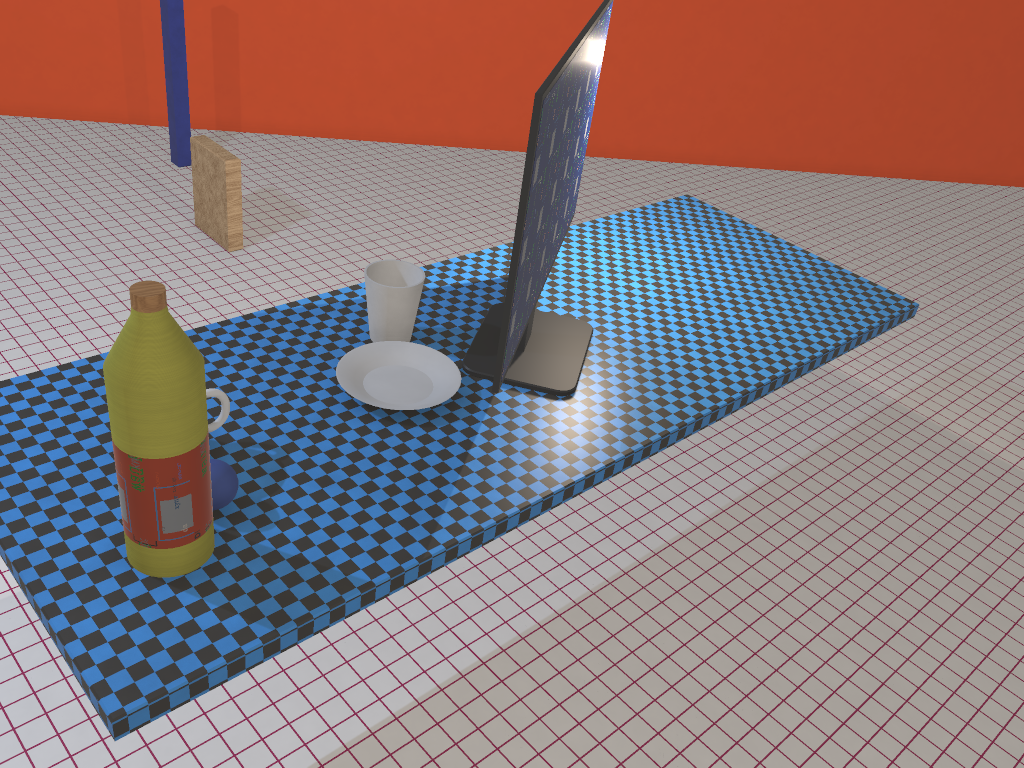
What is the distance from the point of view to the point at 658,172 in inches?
154.54

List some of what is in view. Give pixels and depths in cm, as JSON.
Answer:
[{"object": "bottle", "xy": [160, 438], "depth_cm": 86.4}, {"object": "cup", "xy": [392, 302], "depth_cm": 132.8}]

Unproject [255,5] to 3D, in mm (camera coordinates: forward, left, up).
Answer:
(3428, 937, 1383)

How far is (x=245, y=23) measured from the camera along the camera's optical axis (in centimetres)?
345.7

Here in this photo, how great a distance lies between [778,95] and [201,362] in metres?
3.597

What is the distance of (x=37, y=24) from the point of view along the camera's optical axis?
3347mm

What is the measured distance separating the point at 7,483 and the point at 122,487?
227mm

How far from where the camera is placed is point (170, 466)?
2.905 ft

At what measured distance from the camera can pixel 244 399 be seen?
4.031ft

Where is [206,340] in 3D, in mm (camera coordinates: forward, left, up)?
(1332, 434, 62)

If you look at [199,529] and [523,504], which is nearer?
[199,529]

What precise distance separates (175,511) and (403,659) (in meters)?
0.840

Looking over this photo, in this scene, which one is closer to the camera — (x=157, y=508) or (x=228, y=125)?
(x=157, y=508)

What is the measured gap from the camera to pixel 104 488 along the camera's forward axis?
3.465ft

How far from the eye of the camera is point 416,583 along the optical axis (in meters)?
1.817

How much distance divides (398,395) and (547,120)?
447mm

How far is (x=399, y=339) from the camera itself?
54.16 inches

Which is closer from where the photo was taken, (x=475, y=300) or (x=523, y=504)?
(x=523, y=504)
